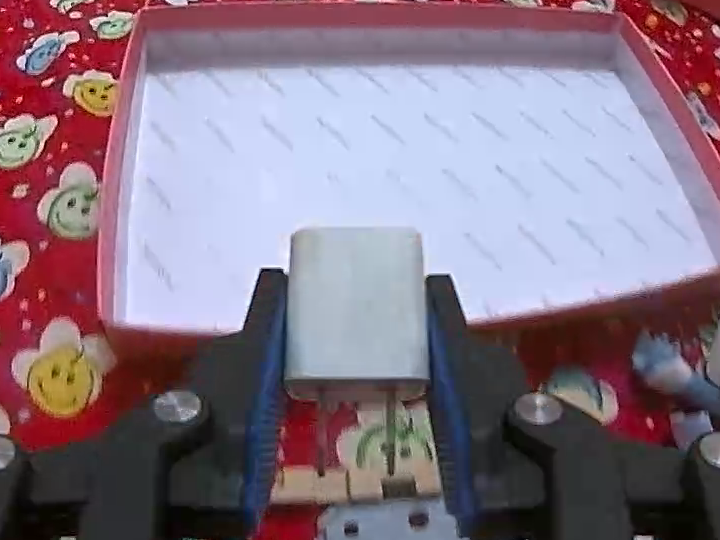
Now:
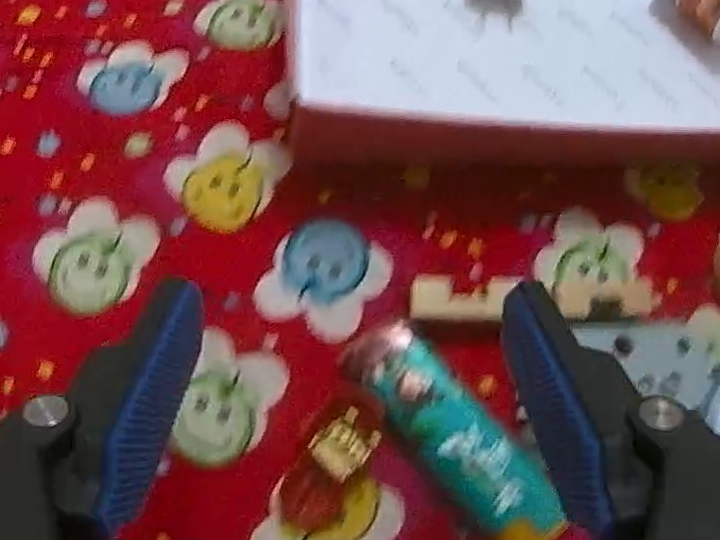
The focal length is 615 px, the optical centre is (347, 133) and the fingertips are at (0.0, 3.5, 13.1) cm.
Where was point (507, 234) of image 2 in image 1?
[312, 416]
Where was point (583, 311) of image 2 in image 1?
[375, 491]
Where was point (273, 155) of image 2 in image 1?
[102, 349]
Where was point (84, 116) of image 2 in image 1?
out of view
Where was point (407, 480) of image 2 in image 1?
out of view
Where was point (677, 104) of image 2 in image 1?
[504, 267]
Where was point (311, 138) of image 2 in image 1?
[125, 345]
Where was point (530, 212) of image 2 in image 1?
[336, 394]
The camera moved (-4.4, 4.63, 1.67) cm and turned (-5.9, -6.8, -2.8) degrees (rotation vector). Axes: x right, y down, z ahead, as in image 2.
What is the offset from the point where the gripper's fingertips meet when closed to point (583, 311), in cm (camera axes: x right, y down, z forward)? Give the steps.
Match in image 1: (375, 491)
Lens distortion: too large to triangulate
Depth ≈ 16.8 cm
Right of the camera ≈ 7.0 cm
Down from the camera ≈ 5.3 cm
Offset = (right, down, depth) − fingertips = (7.0, 5.3, 16.8) − (0.0, 3.5, 13.1) = (7.0, 1.8, 3.7) cm
Would the fingertips close on that exact spot? no
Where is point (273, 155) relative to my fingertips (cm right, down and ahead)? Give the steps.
Match in image 1: (102, 349)
Lens distortion: too large to triangulate
Depth ≈ 20.7 cm
Right of the camera = (x − centre x) × depth ÷ focal length = (273 − 347) × 20.7 ÷ 615 = -2.5 cm
Down from the camera = (y − centre y) × depth ÷ focal length = (155 − 133) × 20.7 ÷ 615 = 0.7 cm
Offset = (right, down, depth) − fingertips = (-2.5, 0.7, 20.7) − (0.0, 3.5, 13.1) = (-2.5, -2.8, 7.6) cm
Would the fingertips close on that exact spot? no
